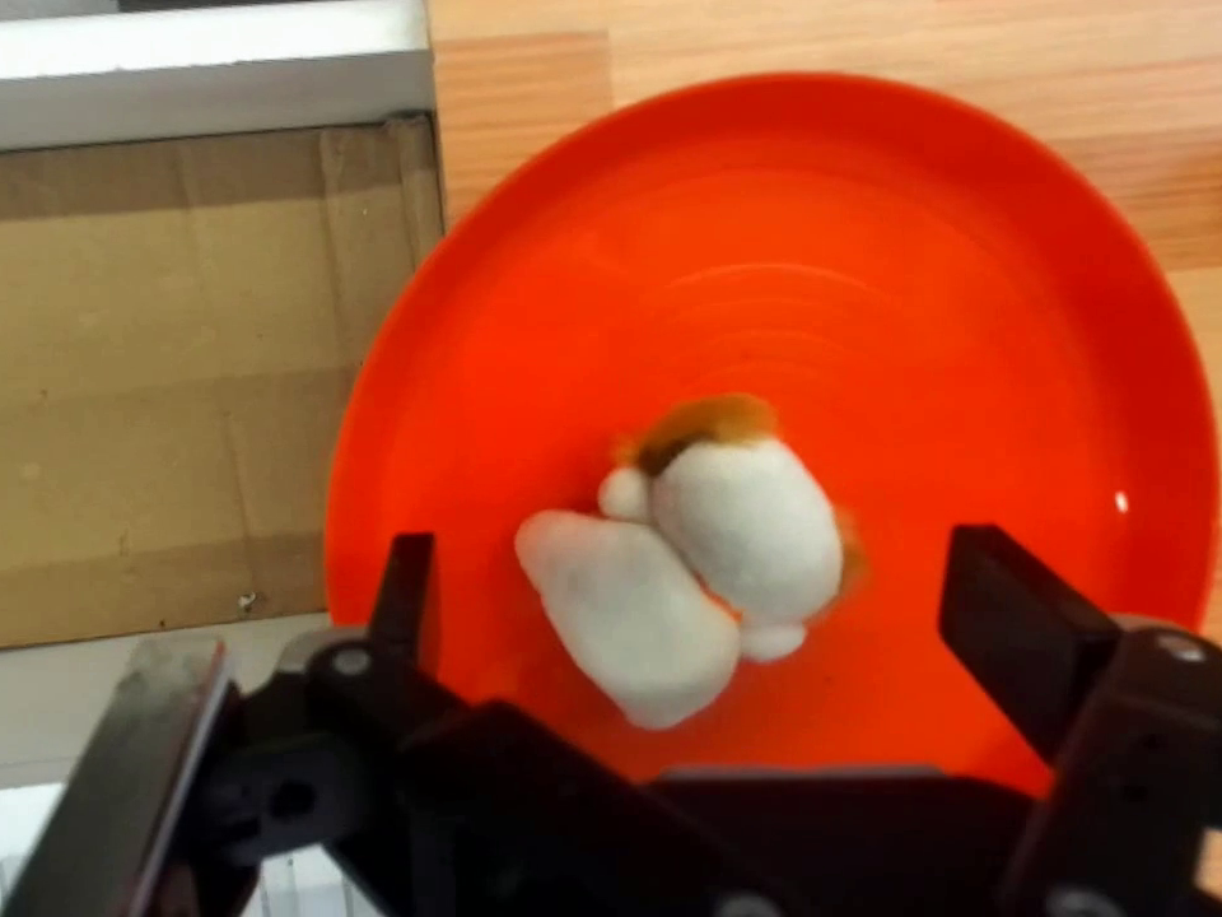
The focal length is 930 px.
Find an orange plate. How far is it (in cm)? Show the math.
Position in the image: (870, 279)
Edge pixels: (345, 412), (1216, 445)
Size in pixels = sqrt((1216 - 345)**2 + (445 - 412)**2) = 872 px
Physical size ~ 17.9 cm
Depth = focal length * physical size / size in pixels = 930 * 17.9 / 872 = 19.1 cm
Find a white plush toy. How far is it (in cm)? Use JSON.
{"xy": [749, 530], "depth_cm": 17.7}
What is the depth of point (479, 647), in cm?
21.0
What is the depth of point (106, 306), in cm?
29.6
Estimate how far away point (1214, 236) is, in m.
0.225
